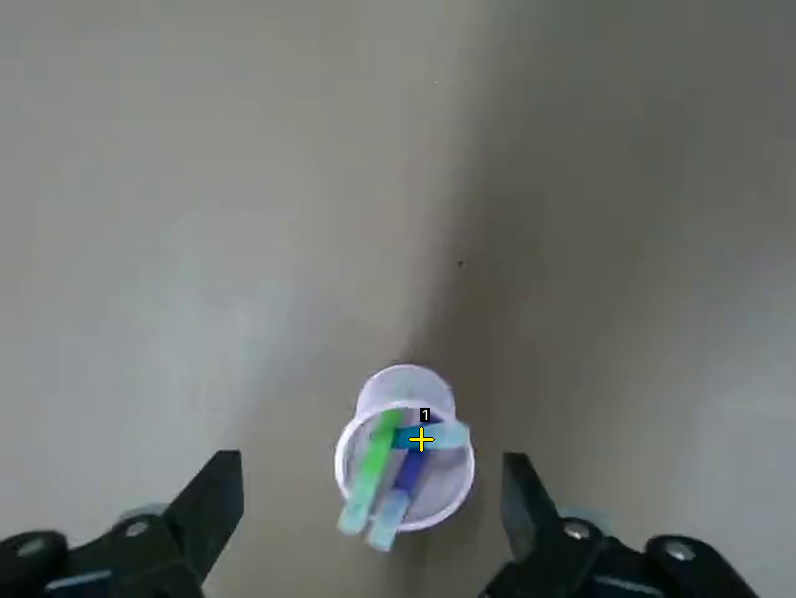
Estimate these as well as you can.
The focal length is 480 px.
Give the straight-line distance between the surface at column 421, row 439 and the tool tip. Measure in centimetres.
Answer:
16.7 cm.
